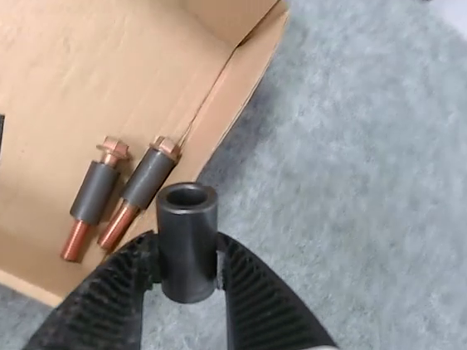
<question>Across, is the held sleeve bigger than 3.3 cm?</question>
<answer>no</answer>
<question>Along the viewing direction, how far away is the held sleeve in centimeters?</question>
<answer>11.9</answer>
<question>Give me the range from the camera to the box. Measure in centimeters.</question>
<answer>22.2</answer>
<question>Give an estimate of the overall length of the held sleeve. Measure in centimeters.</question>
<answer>4.2</answer>
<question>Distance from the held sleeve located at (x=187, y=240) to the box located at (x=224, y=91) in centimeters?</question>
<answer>12.9</answer>
